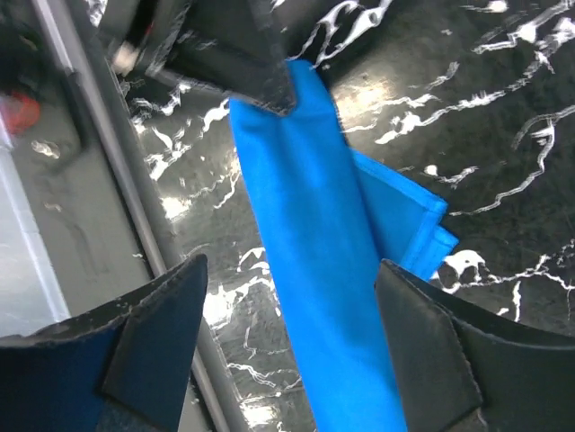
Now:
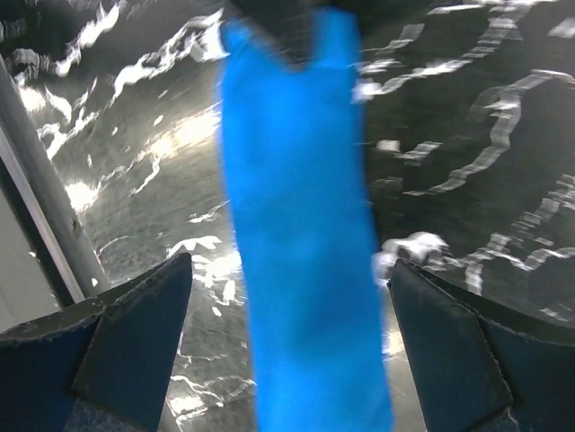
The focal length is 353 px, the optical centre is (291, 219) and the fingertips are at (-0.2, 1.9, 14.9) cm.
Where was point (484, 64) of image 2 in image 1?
[518, 96]
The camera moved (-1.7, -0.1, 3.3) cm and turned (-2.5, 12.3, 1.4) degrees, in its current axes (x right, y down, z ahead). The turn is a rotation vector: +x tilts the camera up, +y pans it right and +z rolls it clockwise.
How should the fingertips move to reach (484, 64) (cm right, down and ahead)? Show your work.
In image 1: (518, 96)
Lens distortion: small
With the camera's turn undone = (518, 96) rotated by (2.5, -12.3, -1.4) degrees = (422, 88)
Disparity in x = 422 − 484 = -62 px
Pixels from centre = 422 − 291 = 131 px
Depth = (focal length × move right − pixels from centre × move ahead) ÷ disparity = (353 × (-1.7) − 131 × 3.3) ÷ (-62) = (-600.1 − 432.3) ÷ (-62) = -1032.4 ÷ (-62) = 16.7 cm
Right of the camera ≈ 9.3 cm
Down from the camera ≈ -7.4 cm
From the fingertips = (right, down, depth) − fingertips = (9.3, -7.4, 16.7) − (-0.2, 1.9, 14.9) = (9.5, -9.3, 1.8) cm
Between the fingers? no
